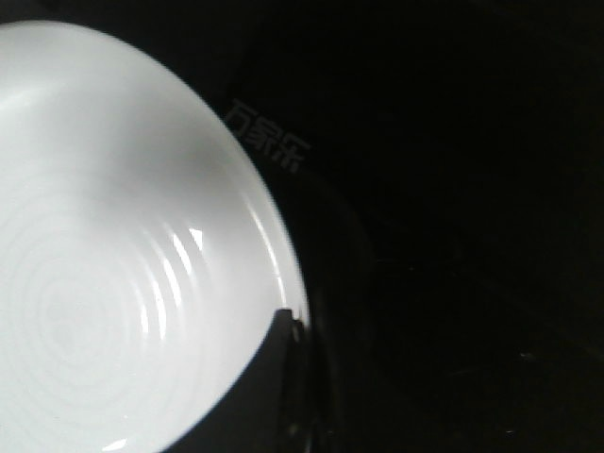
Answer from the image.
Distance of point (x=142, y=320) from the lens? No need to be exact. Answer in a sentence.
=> The depth of point (x=142, y=320) is 6 in.
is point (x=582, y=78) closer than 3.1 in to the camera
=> no
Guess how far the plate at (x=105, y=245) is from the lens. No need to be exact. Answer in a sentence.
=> The plate at (x=105, y=245) lies at roughly 5 in from the camera.
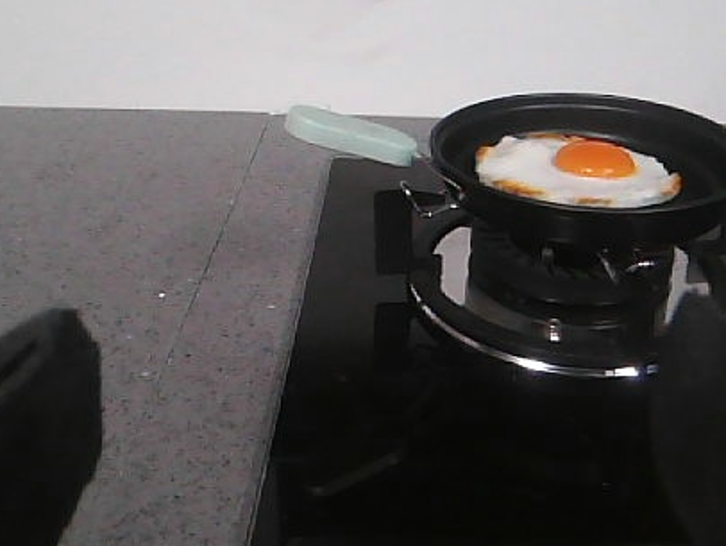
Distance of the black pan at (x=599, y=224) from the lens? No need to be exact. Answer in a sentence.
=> The depth of the black pan at (x=599, y=224) is 15 in.
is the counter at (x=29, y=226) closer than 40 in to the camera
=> yes
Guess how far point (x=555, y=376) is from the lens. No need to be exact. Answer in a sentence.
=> Point (x=555, y=376) lies at roughly 17 in from the camera.
